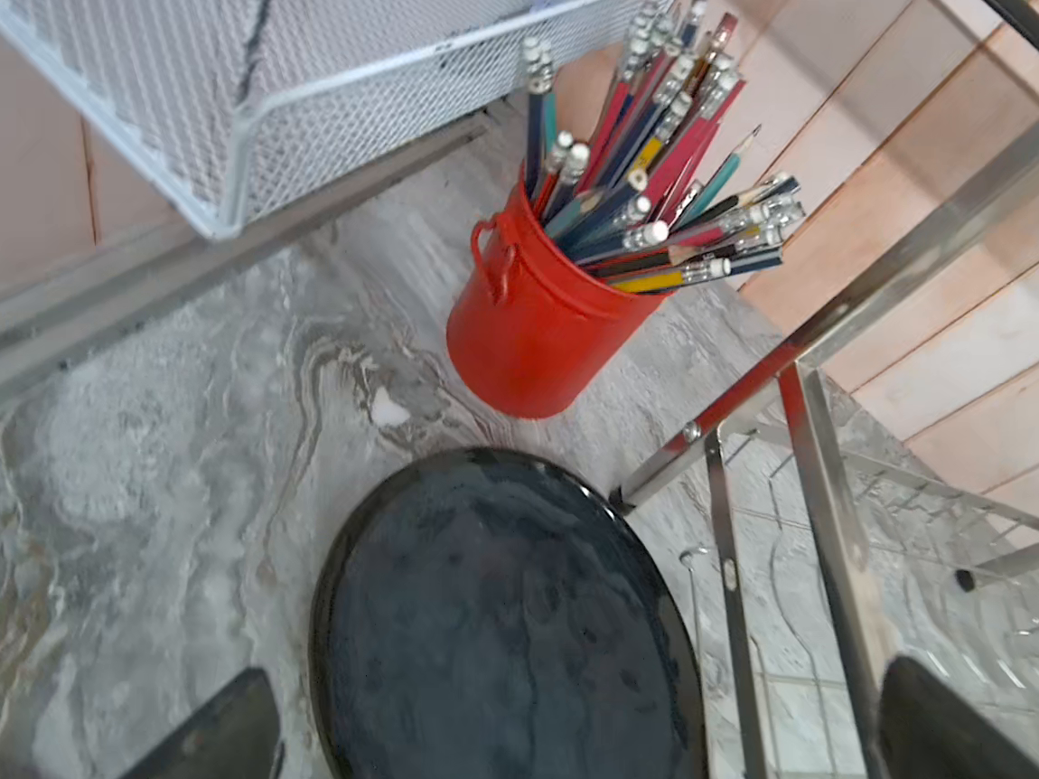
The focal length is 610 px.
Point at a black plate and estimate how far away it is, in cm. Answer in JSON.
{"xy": [507, 691], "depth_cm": 26.9}
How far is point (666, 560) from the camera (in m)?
0.353
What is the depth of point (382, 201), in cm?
38.7
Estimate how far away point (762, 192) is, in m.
0.278
